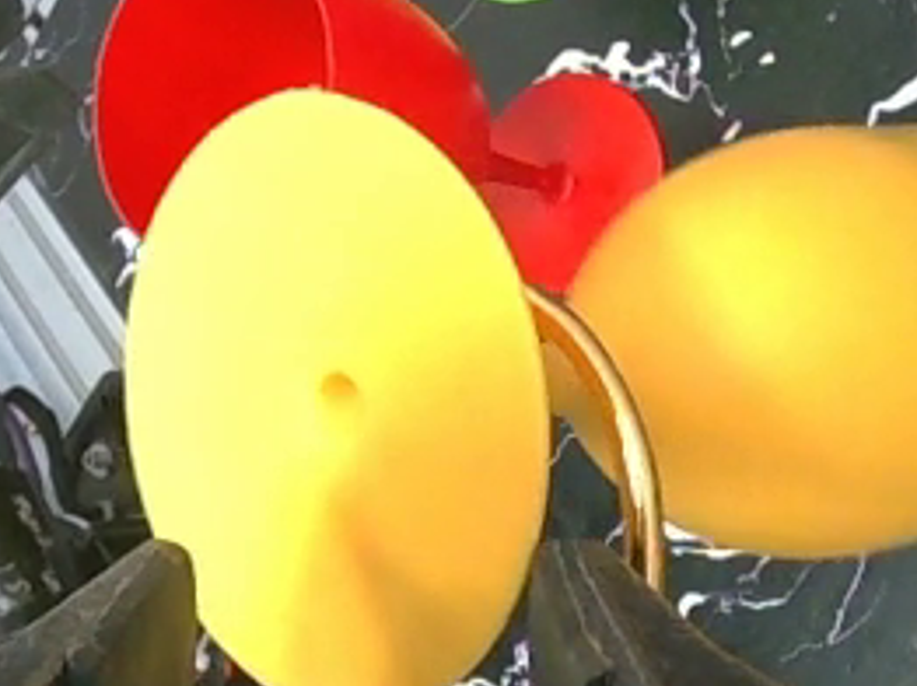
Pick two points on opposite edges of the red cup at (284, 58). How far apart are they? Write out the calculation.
Real size ~ 9.3 cm
Edges: (96, 88), (446, 33)
Size in pixels = sqrt((446 - 96)**2 + (88 - 33)**2) = 354 px
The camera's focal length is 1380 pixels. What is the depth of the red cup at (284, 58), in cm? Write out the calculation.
Distance = focal length * real size / size in pixels = 1380 * 9.3 / 354 = 36.3 cm
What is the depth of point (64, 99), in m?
0.277
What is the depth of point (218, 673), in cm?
56.3
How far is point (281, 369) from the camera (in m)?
0.169
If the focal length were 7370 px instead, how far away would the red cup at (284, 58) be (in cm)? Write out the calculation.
Distance = focal length * real size / size in pixels = 7370 * 9.3 / 354 = 193.6 cm
